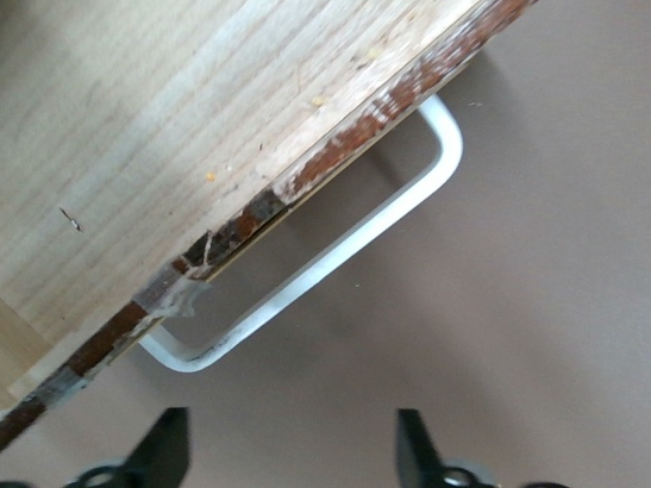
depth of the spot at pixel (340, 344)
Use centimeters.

36 cm

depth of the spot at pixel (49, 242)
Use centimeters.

24 cm

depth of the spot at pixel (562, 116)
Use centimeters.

31 cm

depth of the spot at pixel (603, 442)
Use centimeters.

36 cm

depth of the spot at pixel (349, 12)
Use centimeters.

20 cm

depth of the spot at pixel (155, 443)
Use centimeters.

13 cm

